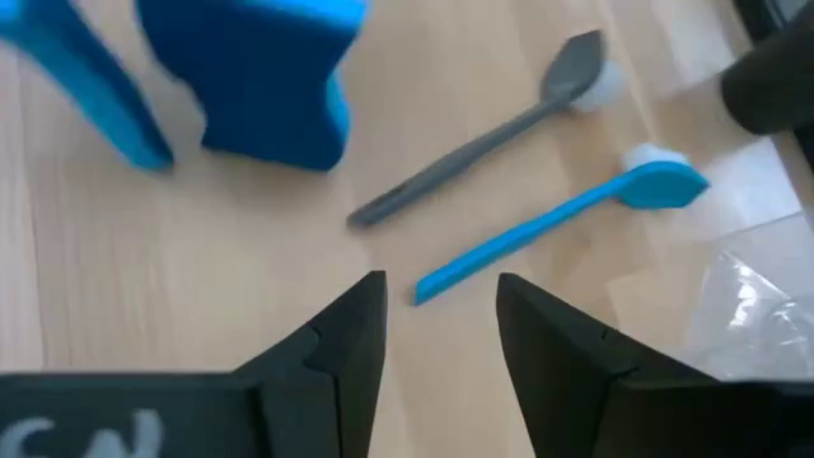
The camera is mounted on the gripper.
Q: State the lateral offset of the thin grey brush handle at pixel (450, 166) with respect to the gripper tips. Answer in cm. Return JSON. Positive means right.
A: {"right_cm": 1.5}
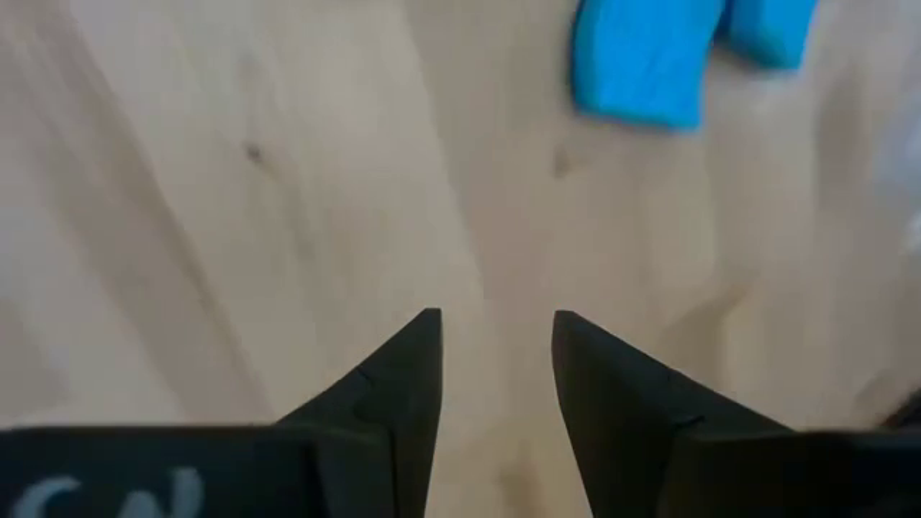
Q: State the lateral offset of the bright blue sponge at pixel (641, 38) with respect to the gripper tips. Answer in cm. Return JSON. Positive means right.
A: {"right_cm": 6.1}
